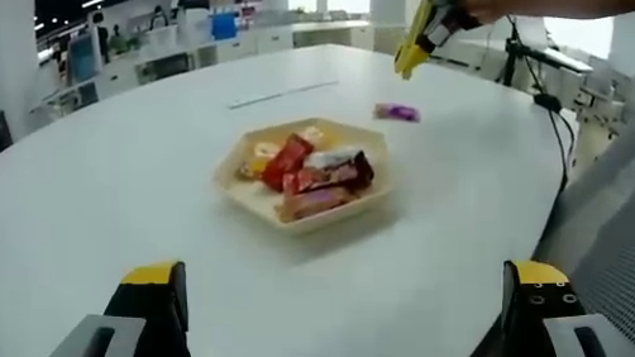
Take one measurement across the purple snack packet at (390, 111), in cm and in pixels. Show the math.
Real size: about 8.2 cm
Edges: (375, 110), (419, 114)
Apparent size = sqrt((419 - 375)^2 + (114 - 110)^2) = 44 px
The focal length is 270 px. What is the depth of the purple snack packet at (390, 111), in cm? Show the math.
Depth = focal length * real size / apparent size = 270 * 8.2 / 44 = 50.3 cm
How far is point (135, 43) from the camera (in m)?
3.772
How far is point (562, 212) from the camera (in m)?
0.252
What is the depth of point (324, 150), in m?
0.353
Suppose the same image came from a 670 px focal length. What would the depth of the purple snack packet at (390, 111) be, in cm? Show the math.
Depth = focal length * real size / apparent size = 670 * 8.2 / 44 = 124.9 cm
